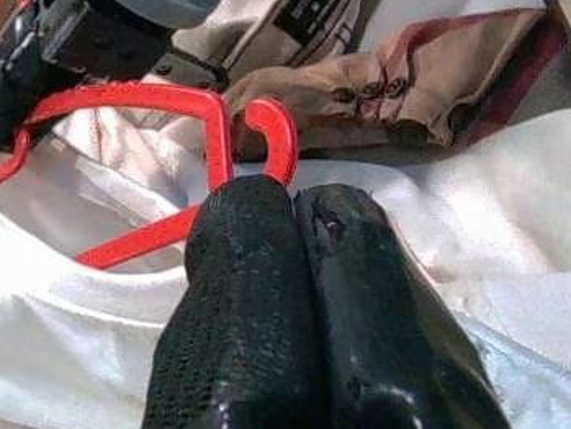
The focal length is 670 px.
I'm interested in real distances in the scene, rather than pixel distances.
est. distance pixel (67, 112) to pixel (372, 144) = 12.9 cm
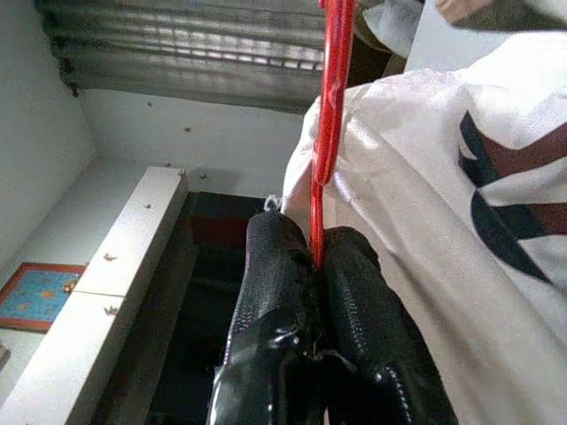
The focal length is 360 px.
est. distance pixel (279, 219) to pixel (450, 306) = 6.2 cm
